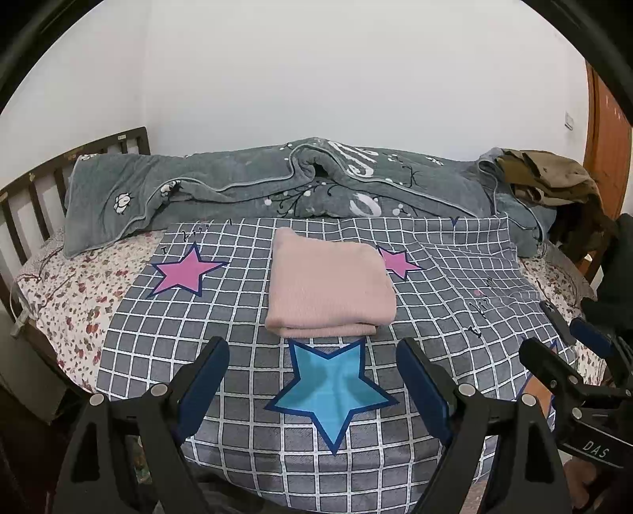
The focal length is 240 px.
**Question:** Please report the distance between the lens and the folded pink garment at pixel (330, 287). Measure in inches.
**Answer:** ~14.3 in

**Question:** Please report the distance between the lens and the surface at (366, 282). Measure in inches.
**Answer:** ~14.9 in

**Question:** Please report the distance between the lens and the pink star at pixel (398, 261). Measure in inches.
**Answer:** ~21.2 in

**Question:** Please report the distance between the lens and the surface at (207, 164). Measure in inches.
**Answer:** ~25.9 in

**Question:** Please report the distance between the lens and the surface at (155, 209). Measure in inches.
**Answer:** ~22.5 in

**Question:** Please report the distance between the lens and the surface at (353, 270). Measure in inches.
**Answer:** ~16.0 in

